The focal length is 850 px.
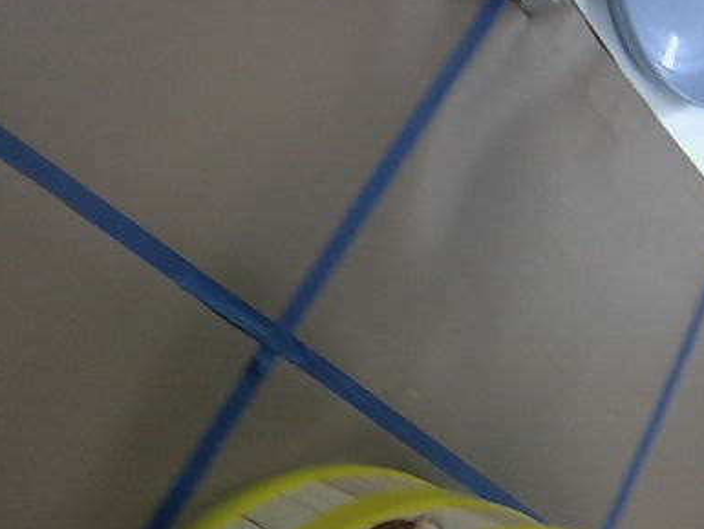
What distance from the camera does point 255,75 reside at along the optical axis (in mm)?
358

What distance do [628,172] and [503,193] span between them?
10.0 cm

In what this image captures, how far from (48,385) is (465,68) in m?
0.24

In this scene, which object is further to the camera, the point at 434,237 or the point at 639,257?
the point at 639,257

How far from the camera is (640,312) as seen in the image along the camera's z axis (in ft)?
1.64

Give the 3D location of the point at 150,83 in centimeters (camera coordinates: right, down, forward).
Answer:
(-7.9, -7.1, 33.3)

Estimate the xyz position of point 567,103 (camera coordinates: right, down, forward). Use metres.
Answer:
(0.117, -0.087, 0.462)

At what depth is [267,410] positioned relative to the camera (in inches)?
14.25

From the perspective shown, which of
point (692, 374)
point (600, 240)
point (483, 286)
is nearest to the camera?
point (483, 286)

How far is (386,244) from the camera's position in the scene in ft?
1.30

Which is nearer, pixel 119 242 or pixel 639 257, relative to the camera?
pixel 119 242

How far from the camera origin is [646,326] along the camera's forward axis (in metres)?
0.50

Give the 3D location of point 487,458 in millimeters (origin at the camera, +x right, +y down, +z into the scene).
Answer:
(70, 100, 434)

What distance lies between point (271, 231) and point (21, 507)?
146mm

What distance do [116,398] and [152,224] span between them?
0.07 m

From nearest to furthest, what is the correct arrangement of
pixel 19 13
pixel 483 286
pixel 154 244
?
pixel 19 13, pixel 154 244, pixel 483 286

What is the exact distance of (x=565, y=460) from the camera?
1.531 ft

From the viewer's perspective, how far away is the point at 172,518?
0.34 metres

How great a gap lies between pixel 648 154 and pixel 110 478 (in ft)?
1.16

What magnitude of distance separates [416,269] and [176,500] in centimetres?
15.3

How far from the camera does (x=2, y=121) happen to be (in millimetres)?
303

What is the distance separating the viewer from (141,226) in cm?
33.2

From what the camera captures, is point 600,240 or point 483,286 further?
point 600,240
